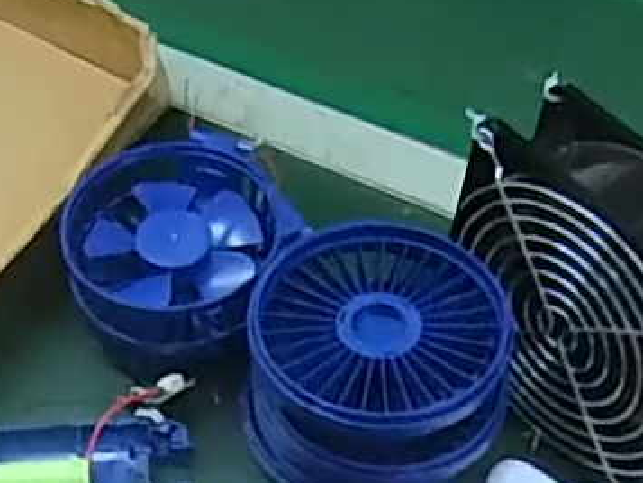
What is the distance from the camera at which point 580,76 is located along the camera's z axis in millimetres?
638

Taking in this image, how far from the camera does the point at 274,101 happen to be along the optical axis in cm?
55.6

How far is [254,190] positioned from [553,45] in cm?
27.5

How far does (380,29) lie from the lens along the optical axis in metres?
0.715

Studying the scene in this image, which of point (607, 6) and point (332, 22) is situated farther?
point (332, 22)

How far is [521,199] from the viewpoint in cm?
37.8

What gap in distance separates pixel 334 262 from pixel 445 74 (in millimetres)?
332

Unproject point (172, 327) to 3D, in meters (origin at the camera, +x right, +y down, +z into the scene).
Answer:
(-0.059, 0.034, 0.418)

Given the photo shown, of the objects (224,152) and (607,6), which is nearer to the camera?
(224,152)

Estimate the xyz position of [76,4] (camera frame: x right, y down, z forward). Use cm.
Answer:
(-12.3, -12.0, 52.3)

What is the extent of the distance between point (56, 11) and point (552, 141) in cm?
27.0

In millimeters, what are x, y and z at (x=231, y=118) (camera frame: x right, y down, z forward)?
(-46, -63, 534)

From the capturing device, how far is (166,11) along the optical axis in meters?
0.756

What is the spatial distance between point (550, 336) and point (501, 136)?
0.075 m

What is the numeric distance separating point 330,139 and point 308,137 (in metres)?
0.011

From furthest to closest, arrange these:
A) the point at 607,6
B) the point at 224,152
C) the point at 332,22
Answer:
the point at 332,22 → the point at 607,6 → the point at 224,152

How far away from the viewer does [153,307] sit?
407 millimetres

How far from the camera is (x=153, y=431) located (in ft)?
1.343

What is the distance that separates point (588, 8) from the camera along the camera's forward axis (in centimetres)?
63.6

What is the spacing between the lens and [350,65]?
73.3 cm

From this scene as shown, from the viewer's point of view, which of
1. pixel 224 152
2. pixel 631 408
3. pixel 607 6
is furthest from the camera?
pixel 607 6

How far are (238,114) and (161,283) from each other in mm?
145
